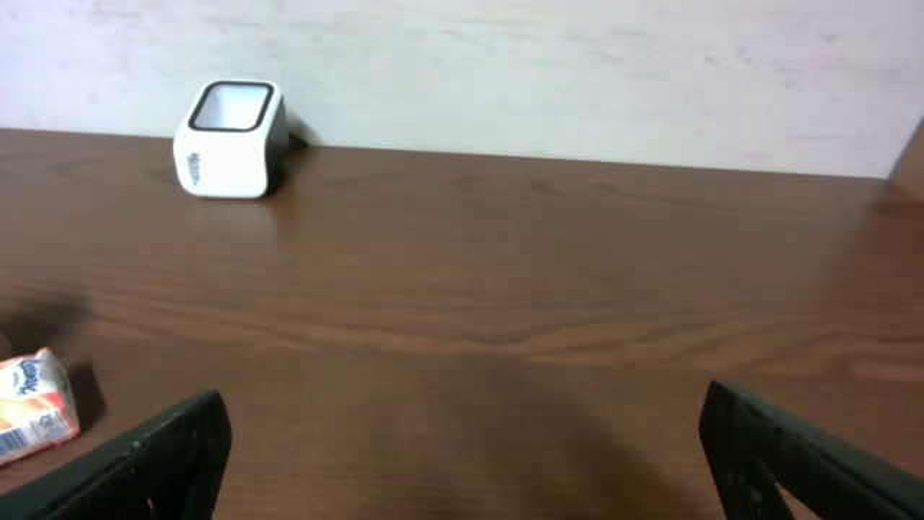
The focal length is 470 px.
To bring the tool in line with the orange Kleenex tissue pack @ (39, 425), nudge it left.
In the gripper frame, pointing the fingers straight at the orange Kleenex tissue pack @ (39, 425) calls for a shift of 21.2 cm left and 10.4 cm down.
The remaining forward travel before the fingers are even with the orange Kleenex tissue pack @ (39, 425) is 10.5 cm.
